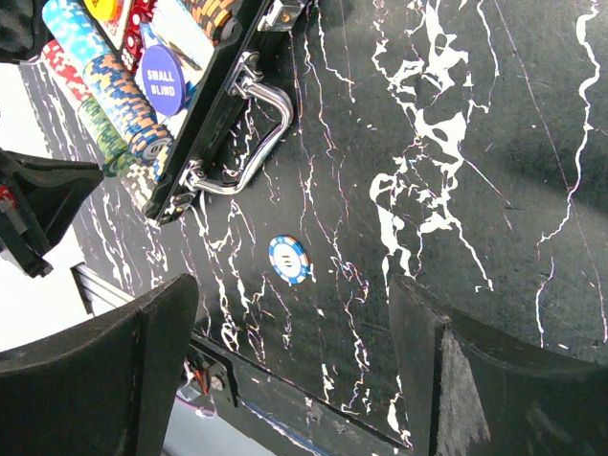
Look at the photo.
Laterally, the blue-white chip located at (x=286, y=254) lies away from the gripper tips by 1 cm to the left.
